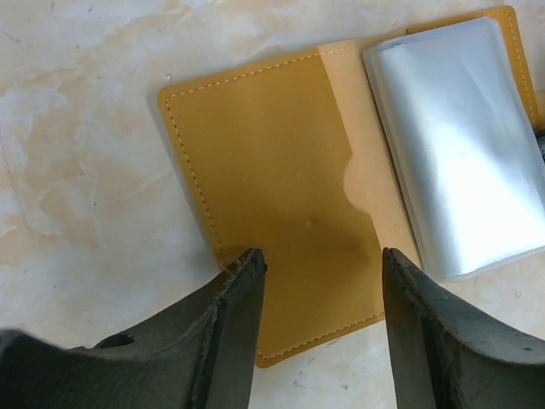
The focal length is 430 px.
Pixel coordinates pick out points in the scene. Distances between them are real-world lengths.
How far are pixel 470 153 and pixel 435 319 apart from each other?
9.4 cm

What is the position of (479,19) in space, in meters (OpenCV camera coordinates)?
(0.081, -0.073, 0.159)

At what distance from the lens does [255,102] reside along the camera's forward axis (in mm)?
152

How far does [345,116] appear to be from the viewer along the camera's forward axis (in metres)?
0.160

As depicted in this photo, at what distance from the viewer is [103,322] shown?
0.145 metres

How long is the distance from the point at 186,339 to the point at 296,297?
89 millimetres

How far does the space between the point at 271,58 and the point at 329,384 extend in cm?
12.6

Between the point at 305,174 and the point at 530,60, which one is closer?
the point at 305,174

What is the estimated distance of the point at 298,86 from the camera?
155 mm

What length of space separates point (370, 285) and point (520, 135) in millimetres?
83

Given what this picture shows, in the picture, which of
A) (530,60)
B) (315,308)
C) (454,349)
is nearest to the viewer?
(454,349)

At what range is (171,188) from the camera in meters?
0.149

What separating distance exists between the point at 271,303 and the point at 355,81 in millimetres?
89

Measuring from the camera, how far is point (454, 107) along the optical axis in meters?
0.154

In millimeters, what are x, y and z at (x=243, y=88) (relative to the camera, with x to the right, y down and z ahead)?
(-10, -41, 151)

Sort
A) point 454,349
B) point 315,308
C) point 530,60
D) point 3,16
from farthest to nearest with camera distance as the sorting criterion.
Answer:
point 530,60 > point 315,308 > point 3,16 > point 454,349

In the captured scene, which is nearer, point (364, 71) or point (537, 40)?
point (364, 71)

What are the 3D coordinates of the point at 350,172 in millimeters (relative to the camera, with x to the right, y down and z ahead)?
(30, -12, 161)

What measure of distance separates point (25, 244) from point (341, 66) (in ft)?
0.396

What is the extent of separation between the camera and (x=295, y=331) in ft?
0.527

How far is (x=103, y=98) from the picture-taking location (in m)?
0.142

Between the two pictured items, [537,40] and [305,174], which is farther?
[537,40]

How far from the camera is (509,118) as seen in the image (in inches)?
6.14
